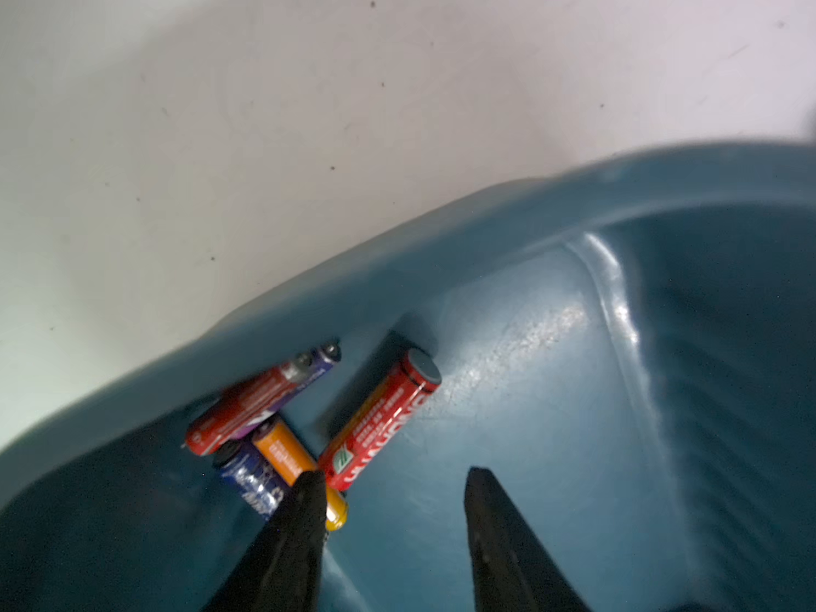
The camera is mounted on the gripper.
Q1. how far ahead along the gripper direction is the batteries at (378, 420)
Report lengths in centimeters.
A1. 1.9 centimeters

